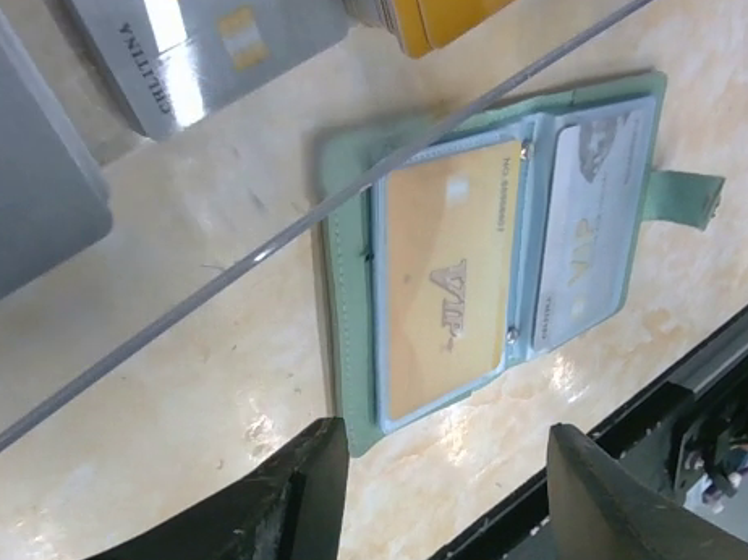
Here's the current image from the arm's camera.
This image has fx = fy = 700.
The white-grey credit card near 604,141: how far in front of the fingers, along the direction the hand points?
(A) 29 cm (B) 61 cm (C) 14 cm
C
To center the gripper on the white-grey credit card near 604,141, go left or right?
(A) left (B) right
B
